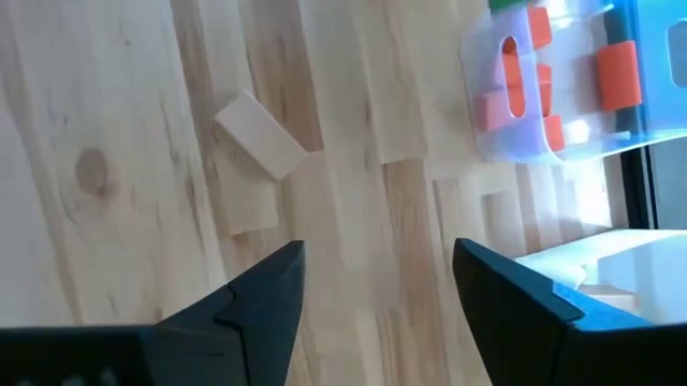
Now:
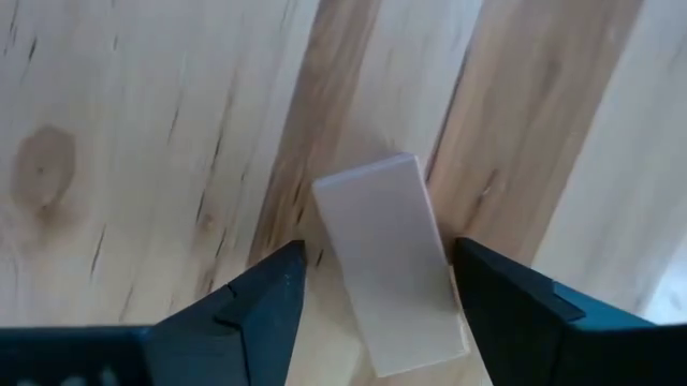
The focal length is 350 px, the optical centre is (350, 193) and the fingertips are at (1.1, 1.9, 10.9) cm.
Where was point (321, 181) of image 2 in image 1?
[216, 115]
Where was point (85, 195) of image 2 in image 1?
[116, 175]
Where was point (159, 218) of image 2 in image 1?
[155, 172]
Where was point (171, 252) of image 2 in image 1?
[167, 188]
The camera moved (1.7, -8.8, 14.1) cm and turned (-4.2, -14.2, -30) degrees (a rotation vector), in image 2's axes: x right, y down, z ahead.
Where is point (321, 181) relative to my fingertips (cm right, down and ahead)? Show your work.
Same point in image 1: (216, 115)
Lens distortion: small
Without the rotation = (216, 115) rotated by (4.2, 14.2, 30) degrees = (364, 59)
Disparity in y = 59 - 181 = -122 px
Pixels from centre = 59 - 193 = -134 px
Depth = (focal length * move down - pixels from centre * move ahead) / disparity = (350 * (-8.8) - (-134) * 14.1) / (-122) = (-3080 - (-1889.4)) / (-122) = -1190.6 / (-122) = 9.8 cm
Right of the camera = (x - centre x) * depth / focal length = (321 - 350) * 9.8 / 350 = -0.8 cm
Down from the camera = (y - centre y) * depth / focal length = (181 - 193) * 9.8 / 350 = -0.3 cm
From the fingertips = (right, down, depth) - fingertips = (-0.8, -0.3, 9.8) - (1.1, 1.9, 10.9) = (-1.9, -2.2, -1.1) cm
Is that point where the fingertips would close? no
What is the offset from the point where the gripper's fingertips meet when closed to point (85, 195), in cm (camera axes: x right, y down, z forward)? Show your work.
Same point in image 1: (116, 175)
Lens distortion: small
Without the rotation = (116, 175) rotated by (4.2, 14.2, 30) degrees = (261, 70)
Disparity in x = 261 - 85 = 176 px
Pixels from centre = 261 - 350 = -89 px
Depth = (focal length * move right - pixels from centre * move ahead) / disparity = (350 * 1.7 - (-89) * 14.1) / 176 = (595 - (-1254.9)) / 176 = 1849.9 / 176 = 10.5 cm
Right of the camera: about -8.1 cm
Down from the camera: about 0.1 cm
From the fingertips = (right, down, depth) - fingertips = (-8.1, 0.1, 10.5) - (1.1, 1.9, 10.9) = (-9.2, -1.8, -0.4) cm
Is that point where the fingertips would close? no
